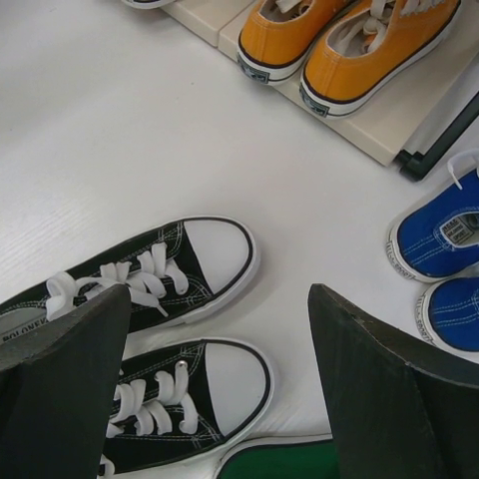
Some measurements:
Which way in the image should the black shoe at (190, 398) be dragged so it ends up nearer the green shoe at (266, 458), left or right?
right
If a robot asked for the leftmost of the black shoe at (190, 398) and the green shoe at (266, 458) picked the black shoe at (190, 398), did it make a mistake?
no
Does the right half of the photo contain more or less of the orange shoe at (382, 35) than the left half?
more
